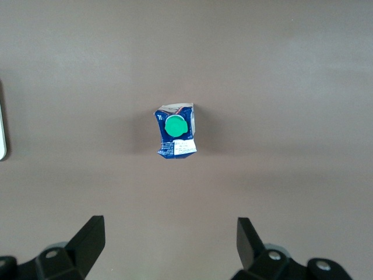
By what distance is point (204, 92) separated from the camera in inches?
20.79

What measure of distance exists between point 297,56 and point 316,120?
0.16m

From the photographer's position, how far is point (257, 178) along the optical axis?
0.57 meters

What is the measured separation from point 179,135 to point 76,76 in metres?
0.34

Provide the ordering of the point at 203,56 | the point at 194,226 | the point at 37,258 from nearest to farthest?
the point at 37,258, the point at 203,56, the point at 194,226

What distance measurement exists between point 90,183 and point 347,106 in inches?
26.01

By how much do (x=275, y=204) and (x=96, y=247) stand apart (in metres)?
0.54

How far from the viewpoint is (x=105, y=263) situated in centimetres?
62.8

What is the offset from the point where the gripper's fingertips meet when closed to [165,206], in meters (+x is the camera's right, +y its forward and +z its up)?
(-0.049, 0.426, -0.111)

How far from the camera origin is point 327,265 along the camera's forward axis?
9.4 centimetres

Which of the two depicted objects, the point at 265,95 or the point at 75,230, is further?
the point at 75,230

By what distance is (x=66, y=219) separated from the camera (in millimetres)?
600

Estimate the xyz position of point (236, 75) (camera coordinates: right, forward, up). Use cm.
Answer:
(11.1, 51.9, 15.2)

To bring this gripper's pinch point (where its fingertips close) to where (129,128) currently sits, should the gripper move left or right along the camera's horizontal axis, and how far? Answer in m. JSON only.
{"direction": "left", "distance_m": 0.130}

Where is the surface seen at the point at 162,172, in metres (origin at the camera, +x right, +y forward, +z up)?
(-0.065, 0.570, -0.081)

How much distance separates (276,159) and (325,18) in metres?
0.34

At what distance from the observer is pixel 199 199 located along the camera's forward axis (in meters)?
0.58

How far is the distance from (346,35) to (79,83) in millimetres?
618

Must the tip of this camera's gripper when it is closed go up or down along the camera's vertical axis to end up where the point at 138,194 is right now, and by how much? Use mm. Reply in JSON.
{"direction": "down", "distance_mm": 77}

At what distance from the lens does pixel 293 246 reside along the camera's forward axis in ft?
2.01

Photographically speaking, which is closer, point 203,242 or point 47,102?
point 47,102

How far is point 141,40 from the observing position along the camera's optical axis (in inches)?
19.86

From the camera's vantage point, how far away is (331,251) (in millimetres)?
616

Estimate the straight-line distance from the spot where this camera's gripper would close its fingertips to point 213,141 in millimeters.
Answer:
400

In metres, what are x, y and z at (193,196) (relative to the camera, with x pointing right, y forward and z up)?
(0.013, 0.583, -0.143)

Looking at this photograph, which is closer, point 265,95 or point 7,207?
point 265,95

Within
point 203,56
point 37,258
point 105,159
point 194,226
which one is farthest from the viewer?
point 194,226
